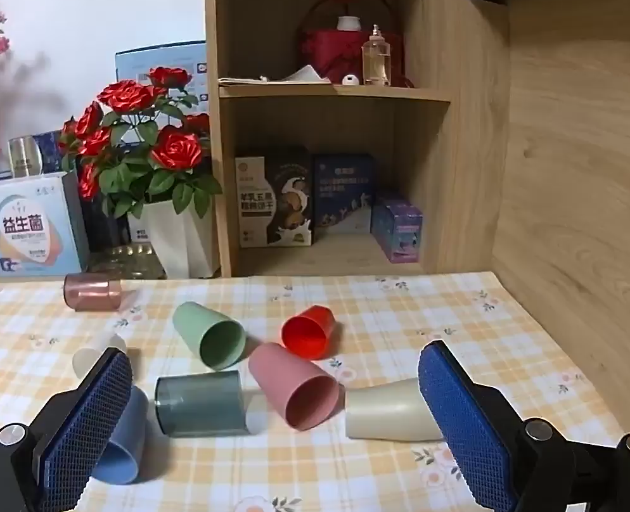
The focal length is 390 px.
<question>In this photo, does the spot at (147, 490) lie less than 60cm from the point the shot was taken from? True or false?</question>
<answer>true</answer>
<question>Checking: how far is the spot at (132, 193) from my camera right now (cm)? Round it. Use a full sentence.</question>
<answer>From where the picture was taken, the spot at (132, 193) is about 61cm away.</answer>
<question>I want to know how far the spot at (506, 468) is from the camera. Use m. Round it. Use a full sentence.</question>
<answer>The depth of the spot at (506, 468) is 0.07m.</answer>
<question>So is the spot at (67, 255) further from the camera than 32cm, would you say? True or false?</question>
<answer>true</answer>
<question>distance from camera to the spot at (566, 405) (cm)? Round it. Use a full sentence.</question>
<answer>The spot at (566, 405) has a depth from the camera of 41cm.</answer>
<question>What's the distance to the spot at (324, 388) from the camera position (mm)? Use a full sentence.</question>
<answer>The depth of the spot at (324, 388) is 427mm.</answer>
